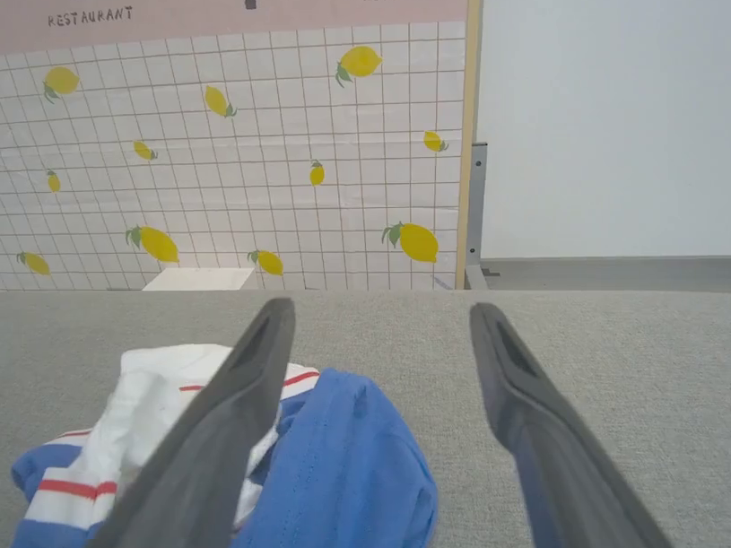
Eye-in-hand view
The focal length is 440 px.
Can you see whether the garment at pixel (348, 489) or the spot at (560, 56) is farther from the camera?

the spot at (560, 56)

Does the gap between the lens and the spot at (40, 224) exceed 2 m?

no

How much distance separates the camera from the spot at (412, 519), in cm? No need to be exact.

about 19 cm

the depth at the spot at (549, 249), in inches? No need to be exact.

about 40 in

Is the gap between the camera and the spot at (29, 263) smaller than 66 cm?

no

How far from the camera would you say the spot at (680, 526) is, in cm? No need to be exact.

about 21 cm

